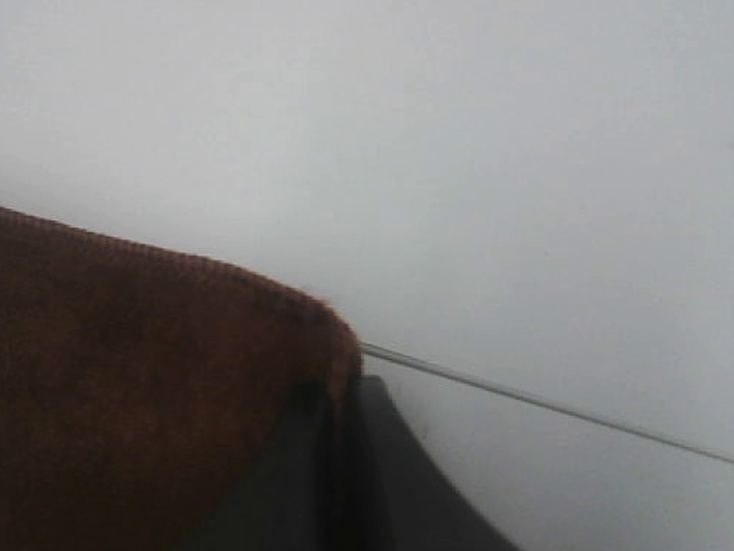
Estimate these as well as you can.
(1) Does the camera see the point at 273,22 at a greater distance than the point at 580,478?
Solution: yes
(2) Roughly how far is the point at 580,478 from the point at 12,184 in the actual scene in meters?
Solution: 0.191 m
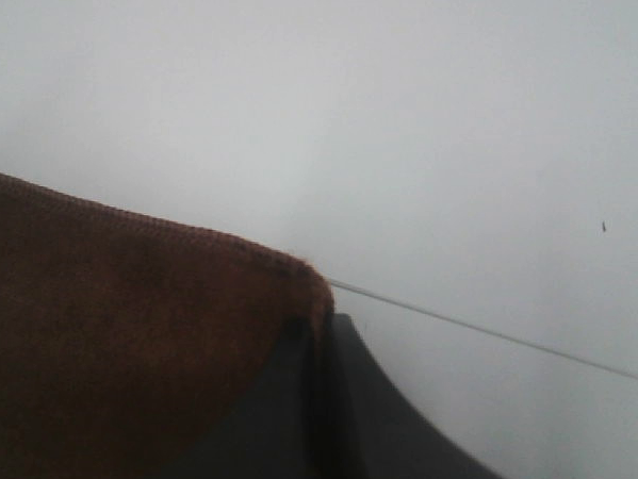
(3) Does the camera see the point at 323,73 at a greater distance than the point at 514,391?
Solution: yes
(4) Roughly how far is the point at 252,43 from the point at 323,73 in the actual scene in meters?
Solution: 0.061 m
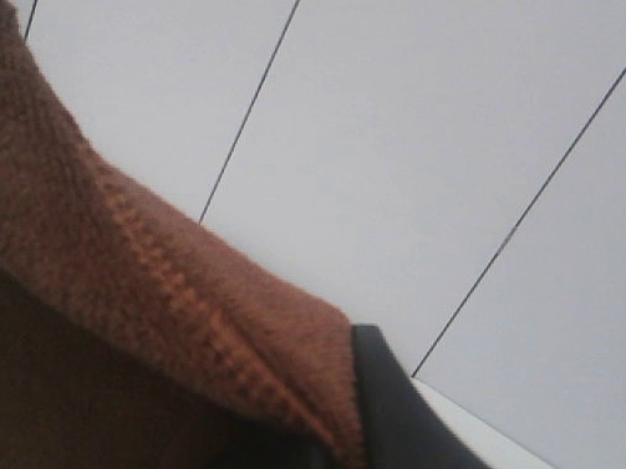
(5) Does the camera see the point at 487,355 at a greater distance than the point at 559,215?
Solution: yes
(6) Roughly how far is the point at 559,215 from the point at 410,200 in the actual scene in meters?
Solution: 0.155 m
